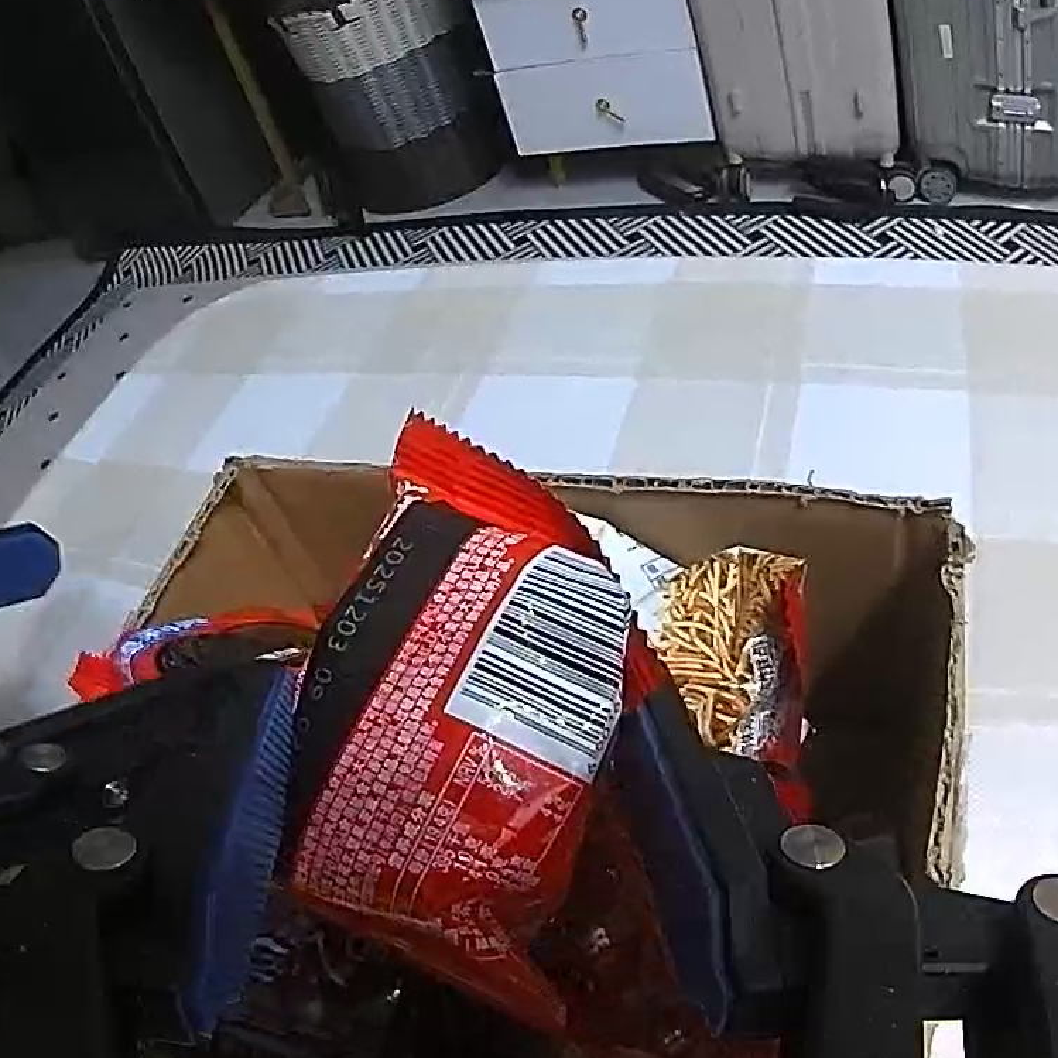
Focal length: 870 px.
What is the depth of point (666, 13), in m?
1.26
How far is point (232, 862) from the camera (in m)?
0.08
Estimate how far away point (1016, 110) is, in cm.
109.9
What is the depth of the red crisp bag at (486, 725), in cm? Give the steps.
Physical size ≈ 4.0 cm
Opposite edges: (307, 674), (603, 758)
Size in the image = √((603 - 307)² + (758 - 674)²) = 308 px
Depth = focal length × physical size / size in the image = 870 × 4.0 / 308 = 11.3 cm
